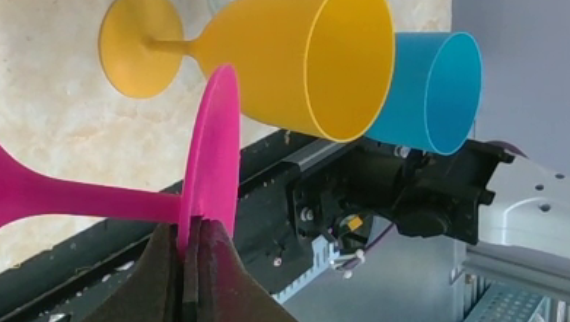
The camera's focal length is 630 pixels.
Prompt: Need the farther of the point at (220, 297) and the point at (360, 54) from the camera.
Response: the point at (360, 54)

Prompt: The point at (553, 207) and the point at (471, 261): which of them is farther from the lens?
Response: the point at (471, 261)

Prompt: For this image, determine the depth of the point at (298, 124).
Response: 322 millimetres

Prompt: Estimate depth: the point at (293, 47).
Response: 299 millimetres

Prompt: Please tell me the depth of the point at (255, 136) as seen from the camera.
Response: 541 millimetres

